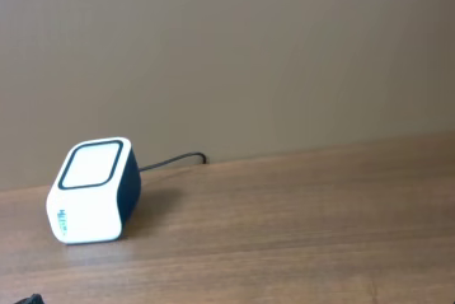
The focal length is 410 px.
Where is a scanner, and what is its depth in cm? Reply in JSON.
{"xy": [94, 188], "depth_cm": 48.1}
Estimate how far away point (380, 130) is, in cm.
61.2
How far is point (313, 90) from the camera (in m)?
0.59
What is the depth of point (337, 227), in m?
0.44
